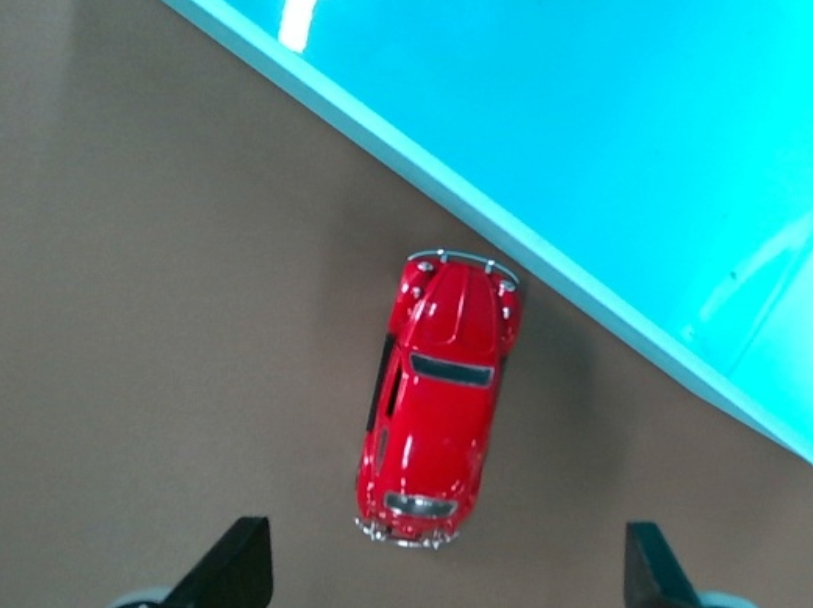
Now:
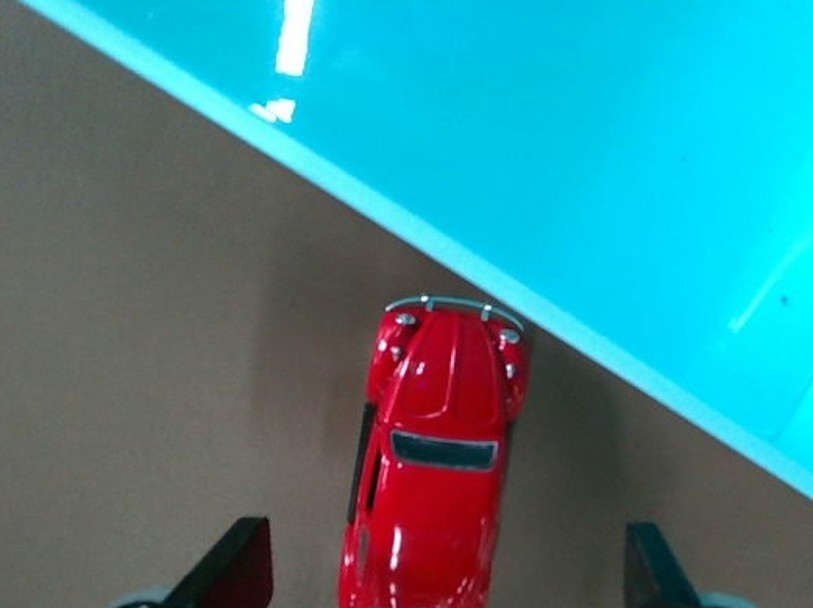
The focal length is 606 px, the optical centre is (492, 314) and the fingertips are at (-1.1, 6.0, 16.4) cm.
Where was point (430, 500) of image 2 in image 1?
[438, 408]
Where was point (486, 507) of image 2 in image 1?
[481, 418]
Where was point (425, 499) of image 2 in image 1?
[434, 407]
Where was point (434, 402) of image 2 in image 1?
[445, 333]
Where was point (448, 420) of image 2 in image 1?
[456, 347]
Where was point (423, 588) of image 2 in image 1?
[427, 482]
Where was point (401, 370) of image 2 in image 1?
[420, 306]
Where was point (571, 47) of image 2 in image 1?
[571, 52]
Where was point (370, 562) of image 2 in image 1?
[388, 457]
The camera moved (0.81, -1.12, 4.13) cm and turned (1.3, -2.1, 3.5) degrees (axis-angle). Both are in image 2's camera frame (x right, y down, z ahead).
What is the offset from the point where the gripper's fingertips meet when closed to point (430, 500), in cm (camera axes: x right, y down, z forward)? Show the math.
Same point in image 1: (438, 408)
Lens distortion: small
Corrected for the turn = (438, 408) rotated by (-1.3, 2.1, -3.5) degrees = (466, 424)
Parallax in y = 424 - 500 = -76 px
Pixels from centre = 424 - 314 = 110 px
Depth = (focal length × move down - pixels from centre × move ahead) / parallax = (606 × (-1.12) - 110 × 4.13) / (-76) = (-678.72 - 454.3) / (-76) = -1133.02 / (-76) = 14.9 cm
Right of the camera = (x - centre x) × depth / focal length = (430 - 492) × 14.9 / 606 = -1.5 cm
Down from the camera = (y - centre y) × depth / focal length = (500 - 314) × 14.9 / 606 = 4.6 cm
From the fingertips = (right, down, depth) - fingertips = (-1.5, 4.6, 14.9) - (-1.1, 6.0, 16.4) = (-0.4, -1.4, -1.5) cm
Between the fingers? maybe
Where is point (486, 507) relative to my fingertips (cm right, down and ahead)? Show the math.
Same point in image 1: (481, 418)
Lens distortion: small
Corrected for the turn = (481, 418) rotated by (-1.3, 2.1, -3.5) degrees = (510, 432)
Parallax in y = 432 - 507 = -75 px
Pixels from centre = 432 - 314 = 118 px
Depth = (focal length × move down - pixels from centre × move ahead) / parallax = (606 × (-1.12) - 118 × 4.13) / (-75) = (-678.72 - 487.34) / (-75) = -1166.06 / (-75) = 15.5 cm
Right of the camera = (x - centre x) × depth / focal length = (486 - 492) × 15.5 / 606 = -0.2 cm
Down from the camera = (y - centre y) × depth / focal length = (507 - 314) × 15.5 / 606 = 4.9 cm
From the fingertips = (right, down, depth) - fingertips = (-0.2, 4.9, 15.5) - (-1.1, 6.0, 16.4) = (0.9, -1.1, -0.9) cm
Between the fingers? maybe
